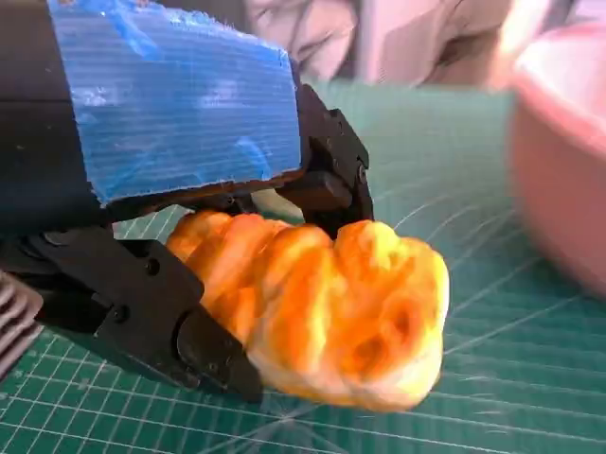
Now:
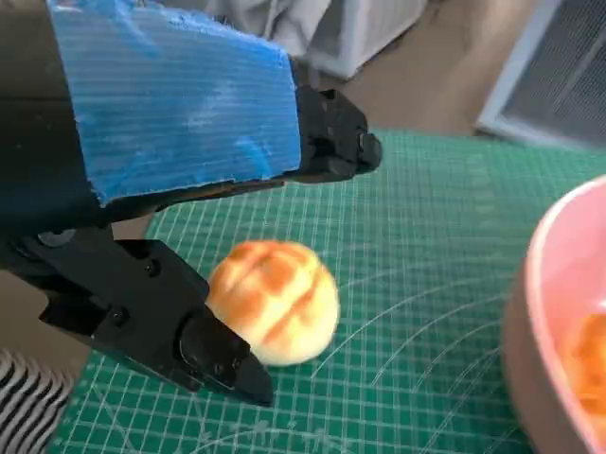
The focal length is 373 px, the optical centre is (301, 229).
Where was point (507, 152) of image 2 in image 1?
[497, 104]
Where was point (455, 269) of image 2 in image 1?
[454, 169]
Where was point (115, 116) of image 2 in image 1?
on the gripper
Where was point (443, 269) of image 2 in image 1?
[443, 168]
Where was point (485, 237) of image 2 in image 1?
[480, 152]
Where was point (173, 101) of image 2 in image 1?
on the gripper
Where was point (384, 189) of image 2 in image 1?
[389, 121]
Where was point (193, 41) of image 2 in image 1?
on the gripper
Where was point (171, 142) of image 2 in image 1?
on the gripper
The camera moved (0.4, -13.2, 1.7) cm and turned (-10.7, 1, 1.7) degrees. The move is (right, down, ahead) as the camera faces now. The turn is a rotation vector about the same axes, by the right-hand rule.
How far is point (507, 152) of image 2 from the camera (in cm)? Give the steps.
In image 1: (497, 104)
Lens distortion: small
Corrected for the turn = (497, 104) rotated by (10.7, -1, -1.7) degrees = (500, 16)
Shift in y = 16 - 152 = -136 px
Pixels from centre = 16 - 229 = -213 px
Depth = (focal length · move down - pixels from centre · move ahead) / shift = (373 · (-13.2) - (-213) · 1.7) / (-136) = (-4923.6 - (-362.1)) / (-136) = -4561.5 / (-136) = 33.5 cm
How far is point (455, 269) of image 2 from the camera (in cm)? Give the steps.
In image 1: (454, 169)
Lens distortion: small
Corrected for the turn = (454, 169) rotated by (10.7, -1, -1.7) degrees = (451, 90)
Shift in y = 90 - 269 = -179 px
Pixels from centre = 90 - 229 = -139 px
Depth = (focal length · move down - pixels from centre · move ahead) / shift = (373 · (-13.2) - (-139) · 1.7) / (-179) = (-4923.6 - (-236.3)) / (-179) = -4687.3 / (-179) = 26.2 cm
